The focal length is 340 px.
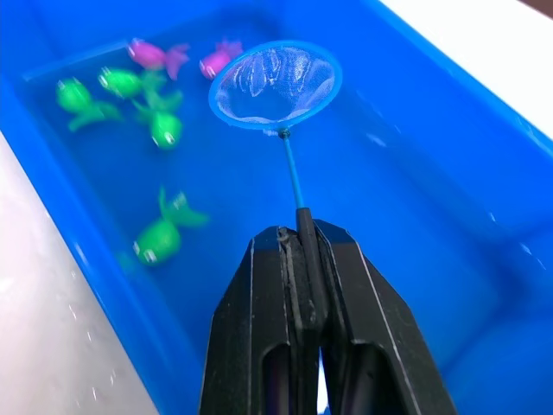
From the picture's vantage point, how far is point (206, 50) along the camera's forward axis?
23.6 cm

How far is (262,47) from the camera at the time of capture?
0.616ft

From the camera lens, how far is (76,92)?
0.652 ft

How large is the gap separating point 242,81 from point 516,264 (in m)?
0.18

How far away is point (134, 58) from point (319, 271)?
215mm

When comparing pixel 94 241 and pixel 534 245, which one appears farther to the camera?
pixel 534 245

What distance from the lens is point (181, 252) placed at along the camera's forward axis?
0.17 metres

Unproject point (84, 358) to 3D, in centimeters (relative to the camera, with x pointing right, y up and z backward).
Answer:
(-9.4, -7.5, -16.3)

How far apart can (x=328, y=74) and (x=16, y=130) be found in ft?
0.47

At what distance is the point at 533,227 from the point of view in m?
0.18

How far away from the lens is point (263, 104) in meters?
0.18

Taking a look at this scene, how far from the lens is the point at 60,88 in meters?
0.20

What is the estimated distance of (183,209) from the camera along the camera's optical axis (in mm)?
180

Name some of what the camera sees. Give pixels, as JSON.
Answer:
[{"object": "net", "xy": [275, 85]}]

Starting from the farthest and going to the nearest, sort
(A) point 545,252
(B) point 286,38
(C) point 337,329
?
(B) point 286,38
(A) point 545,252
(C) point 337,329

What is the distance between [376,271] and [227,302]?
0.03 meters

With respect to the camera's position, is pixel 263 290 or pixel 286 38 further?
pixel 286 38

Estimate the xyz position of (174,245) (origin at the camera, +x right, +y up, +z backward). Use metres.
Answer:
(-0.051, -0.020, -0.167)
